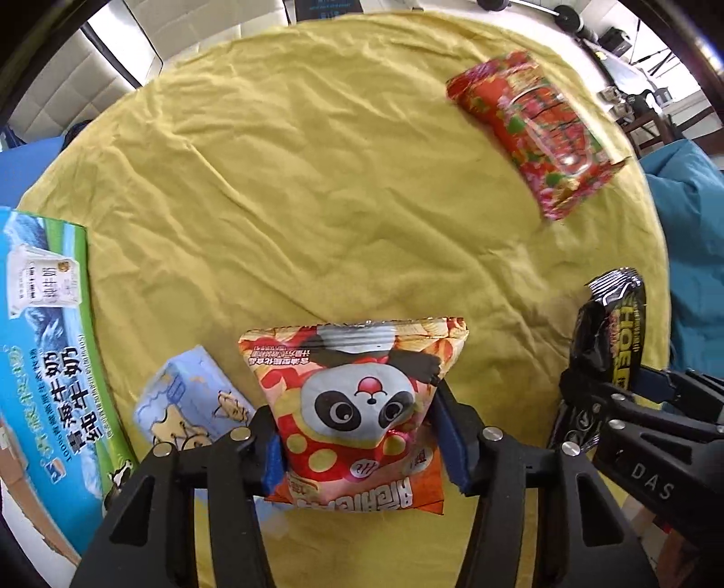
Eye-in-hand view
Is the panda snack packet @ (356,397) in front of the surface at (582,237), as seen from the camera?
yep
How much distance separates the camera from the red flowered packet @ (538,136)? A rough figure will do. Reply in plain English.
Roughly 116 mm.
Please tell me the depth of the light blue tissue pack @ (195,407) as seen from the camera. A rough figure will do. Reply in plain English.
Approximately 118 mm.
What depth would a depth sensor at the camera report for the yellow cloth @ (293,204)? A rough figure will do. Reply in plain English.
136 mm, roughly.
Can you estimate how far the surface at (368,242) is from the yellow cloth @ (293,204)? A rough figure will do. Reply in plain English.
Approximately 45 mm.
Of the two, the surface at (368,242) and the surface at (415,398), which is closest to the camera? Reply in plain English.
The surface at (415,398) is nearer the lens.
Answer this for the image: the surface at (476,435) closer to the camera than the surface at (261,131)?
yep
